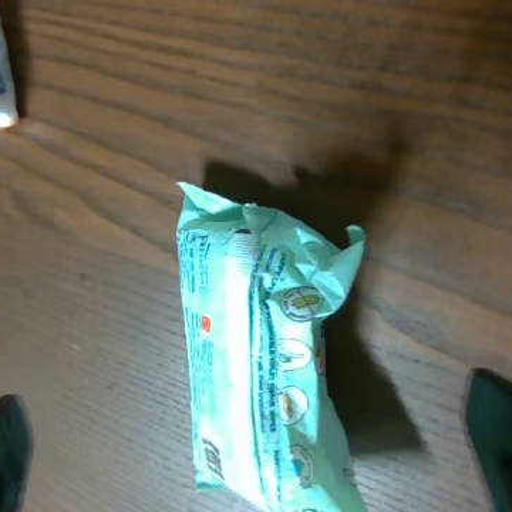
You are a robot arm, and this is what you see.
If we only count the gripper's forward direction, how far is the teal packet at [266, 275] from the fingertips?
About 1.9in
